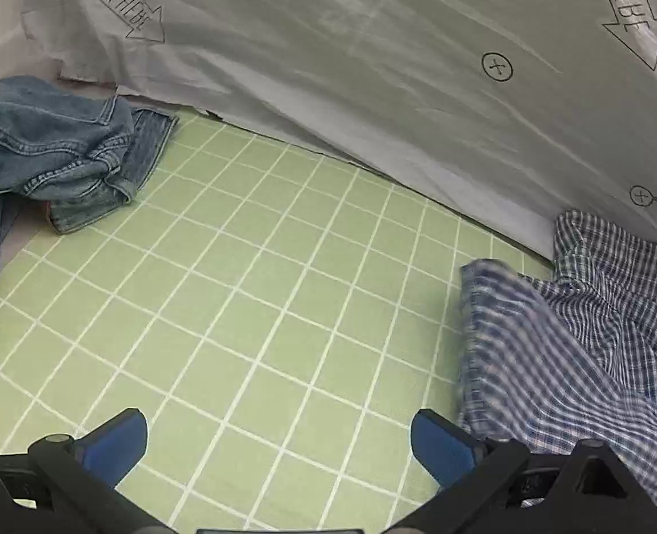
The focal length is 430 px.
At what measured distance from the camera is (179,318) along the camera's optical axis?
278 mm

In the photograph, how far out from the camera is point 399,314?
1.068ft

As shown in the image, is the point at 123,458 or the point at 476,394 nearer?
the point at 123,458

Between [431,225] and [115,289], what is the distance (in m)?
0.290

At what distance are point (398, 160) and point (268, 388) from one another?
10.87 inches

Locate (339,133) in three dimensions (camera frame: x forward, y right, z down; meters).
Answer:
(0.429, 0.014, -0.139)

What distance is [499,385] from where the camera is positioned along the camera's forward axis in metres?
0.257

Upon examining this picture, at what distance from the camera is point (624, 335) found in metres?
0.357

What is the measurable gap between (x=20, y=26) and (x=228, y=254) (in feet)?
1.483

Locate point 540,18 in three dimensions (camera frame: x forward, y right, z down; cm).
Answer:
(27.1, 17.8, -20.5)

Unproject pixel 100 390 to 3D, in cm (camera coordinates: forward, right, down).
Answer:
(22.9, -14.1, 7.6)

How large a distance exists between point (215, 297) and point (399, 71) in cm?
26.6

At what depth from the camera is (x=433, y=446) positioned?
0.116 m

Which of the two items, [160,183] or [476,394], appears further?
[160,183]

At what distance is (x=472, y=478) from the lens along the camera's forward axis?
75 mm

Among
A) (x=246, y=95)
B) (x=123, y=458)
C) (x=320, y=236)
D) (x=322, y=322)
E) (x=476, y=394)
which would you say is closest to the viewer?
(x=123, y=458)

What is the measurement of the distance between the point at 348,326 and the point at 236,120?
10.87 inches

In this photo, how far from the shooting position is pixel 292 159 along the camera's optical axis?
16.91 inches

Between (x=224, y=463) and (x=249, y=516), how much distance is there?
3.5 centimetres

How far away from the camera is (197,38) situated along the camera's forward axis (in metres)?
0.408

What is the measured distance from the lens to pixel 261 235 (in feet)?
1.138

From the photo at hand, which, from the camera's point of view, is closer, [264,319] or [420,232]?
[264,319]

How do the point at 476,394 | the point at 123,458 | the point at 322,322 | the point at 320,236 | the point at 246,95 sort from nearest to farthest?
the point at 123,458 < the point at 476,394 < the point at 322,322 < the point at 320,236 < the point at 246,95
